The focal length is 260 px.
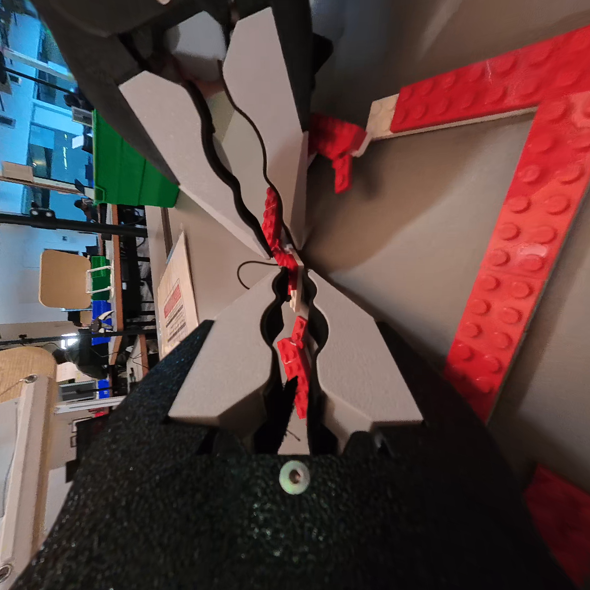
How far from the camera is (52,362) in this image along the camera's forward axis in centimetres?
35.9

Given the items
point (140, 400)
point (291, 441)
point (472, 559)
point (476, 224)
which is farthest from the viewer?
point (291, 441)

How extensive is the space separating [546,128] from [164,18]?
0.130 metres

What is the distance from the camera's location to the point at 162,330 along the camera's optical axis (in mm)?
482

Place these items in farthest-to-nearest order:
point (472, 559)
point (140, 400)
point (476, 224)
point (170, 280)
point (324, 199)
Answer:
point (170, 280) → point (324, 199) → point (476, 224) → point (140, 400) → point (472, 559)

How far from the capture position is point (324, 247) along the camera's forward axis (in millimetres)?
151

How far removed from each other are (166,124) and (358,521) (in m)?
0.146

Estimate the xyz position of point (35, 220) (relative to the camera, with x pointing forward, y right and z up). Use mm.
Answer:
(498, -505, 146)

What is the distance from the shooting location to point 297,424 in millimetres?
171

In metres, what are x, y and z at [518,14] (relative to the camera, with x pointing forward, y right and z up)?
(0.084, 0.071, 0.089)

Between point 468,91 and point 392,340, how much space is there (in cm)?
8.8

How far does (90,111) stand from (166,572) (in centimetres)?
551.1

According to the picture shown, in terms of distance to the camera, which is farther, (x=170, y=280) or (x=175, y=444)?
(x=170, y=280)

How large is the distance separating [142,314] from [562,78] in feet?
15.852

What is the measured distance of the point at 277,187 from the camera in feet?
0.426

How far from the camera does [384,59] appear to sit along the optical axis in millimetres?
121

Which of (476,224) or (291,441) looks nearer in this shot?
(476,224)

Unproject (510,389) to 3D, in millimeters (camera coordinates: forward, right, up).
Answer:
(85, 70, -31)

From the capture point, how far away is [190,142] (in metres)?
0.116

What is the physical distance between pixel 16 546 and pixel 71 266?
70.30 inches

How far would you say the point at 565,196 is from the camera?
0.232 ft

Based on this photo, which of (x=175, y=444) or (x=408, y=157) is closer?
(x=175, y=444)

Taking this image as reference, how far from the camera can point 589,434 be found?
0.234 ft
